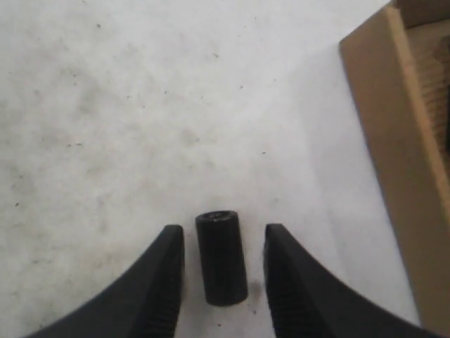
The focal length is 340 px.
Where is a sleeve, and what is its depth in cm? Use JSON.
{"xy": [221, 261], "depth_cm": 13.2}
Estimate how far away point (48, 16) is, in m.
0.140
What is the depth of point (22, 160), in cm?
13.6
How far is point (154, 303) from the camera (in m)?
0.075
